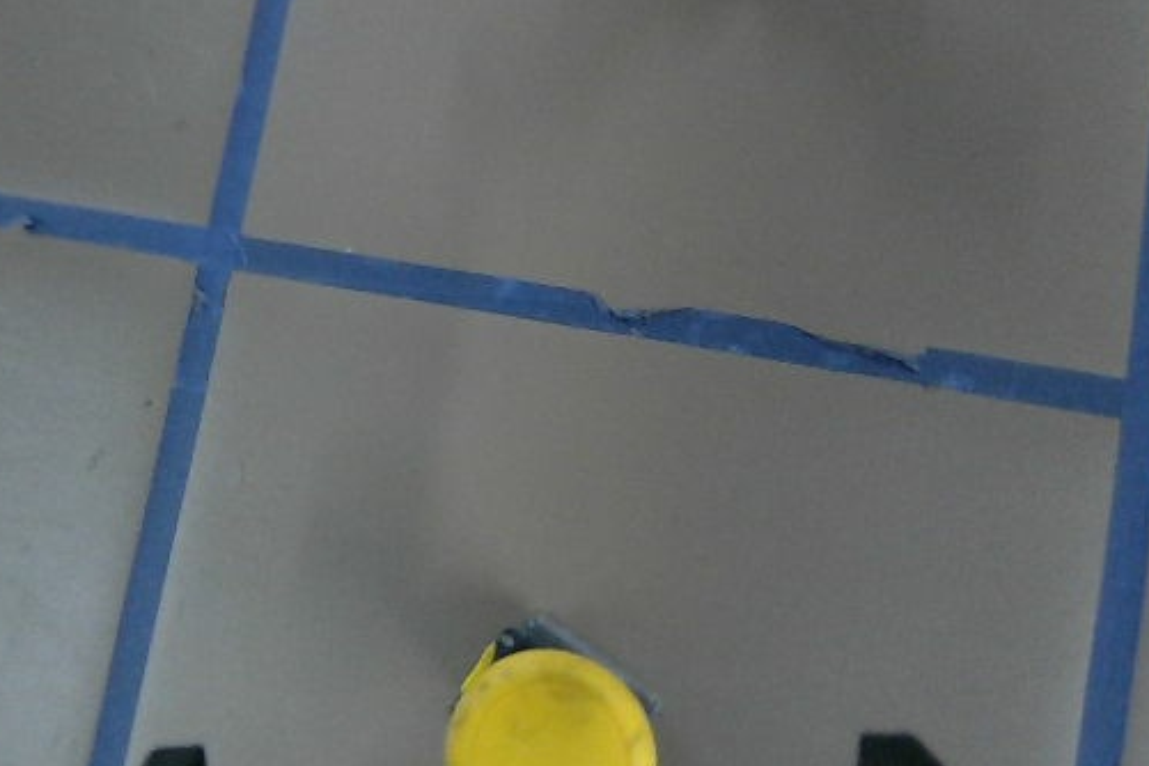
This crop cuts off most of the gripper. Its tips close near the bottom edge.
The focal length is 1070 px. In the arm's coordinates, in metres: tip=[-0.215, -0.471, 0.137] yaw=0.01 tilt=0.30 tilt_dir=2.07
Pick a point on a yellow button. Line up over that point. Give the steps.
Yellow button: at (551, 757)
Where the gripper would land: (548, 707)
Gap right in the image ~ 0.001 m
Gap up in the image ~ -0.010 m
Image right, in the arm's axes = (cos(yaw), sin(yaw)) = (cos(0.01), sin(0.01)) = (1.000, 0.010)
Image up, in the arm's axes = (-sin(yaw), cos(yaw)) = (-0.010, 1.000)
Move = gap right * image right + gap up * image up = 0.001 * (1.000, 0.010) + (-0.010) * (-0.010, 1.000) = (0.001, -0.010) m
Goal = tip + move = (-0.215, -0.471) + (0.001, -0.010) = (-0.214, -0.481) m
Length of the move = sqrt(0.001**2 + (-0.010)**2) = 0.010 m
Lined up to begin with (within 0.02 m)? 0.010 < 0.02, so yes
